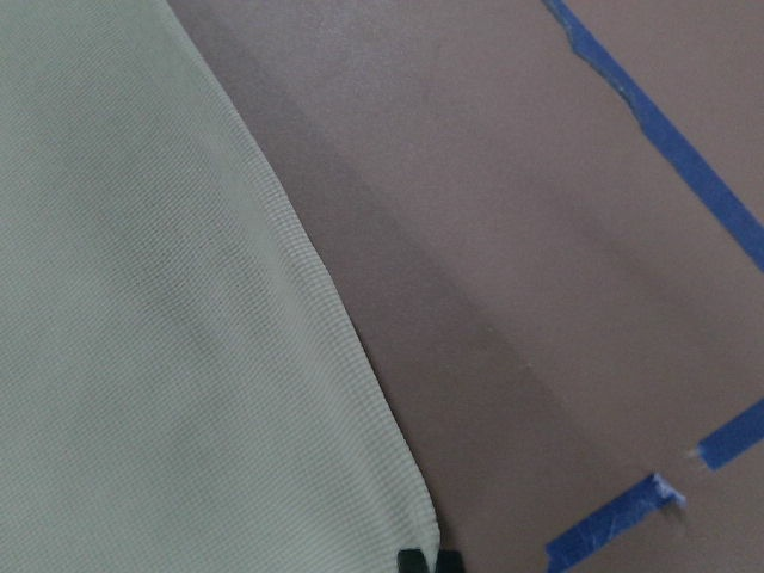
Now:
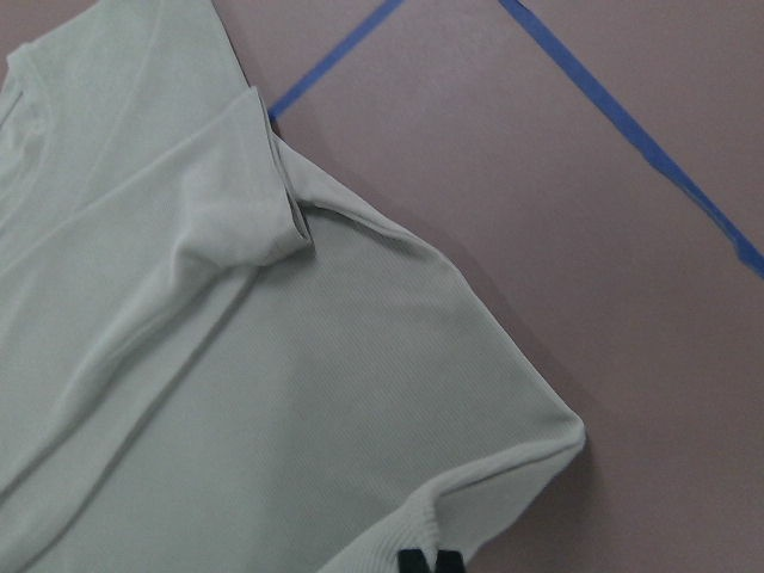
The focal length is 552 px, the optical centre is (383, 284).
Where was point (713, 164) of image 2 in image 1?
out of view
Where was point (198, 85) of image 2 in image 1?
out of view
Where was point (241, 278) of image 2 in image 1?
out of view
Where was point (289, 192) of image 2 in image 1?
out of view
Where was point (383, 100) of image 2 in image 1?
out of view
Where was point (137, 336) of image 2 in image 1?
out of view
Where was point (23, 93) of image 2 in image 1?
out of view
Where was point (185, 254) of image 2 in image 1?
out of view
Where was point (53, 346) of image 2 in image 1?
out of view
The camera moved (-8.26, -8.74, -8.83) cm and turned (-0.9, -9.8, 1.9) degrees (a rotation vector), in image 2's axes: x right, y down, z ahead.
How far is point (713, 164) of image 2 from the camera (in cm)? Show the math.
Match in image 1: out of view, so can't triangulate
Depth ≈ 29.1 cm
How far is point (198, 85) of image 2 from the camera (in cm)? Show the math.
Match in image 1: out of view, so can't triangulate
Depth ≈ 40.2 cm
